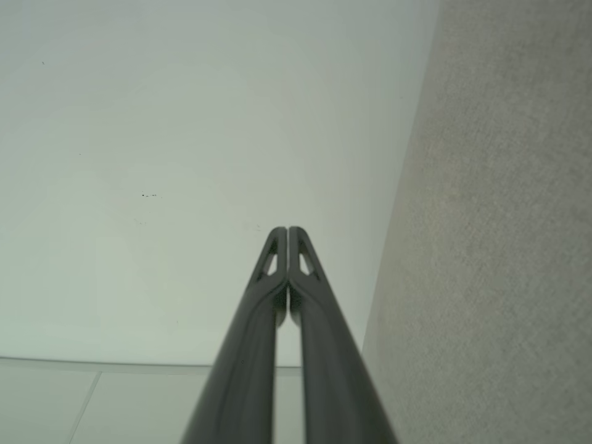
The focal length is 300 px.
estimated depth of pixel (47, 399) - 32.0 inches
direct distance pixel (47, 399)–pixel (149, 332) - 12.8 inches
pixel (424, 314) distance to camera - 12.3 inches
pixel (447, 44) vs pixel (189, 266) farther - Pixel (189, 266)
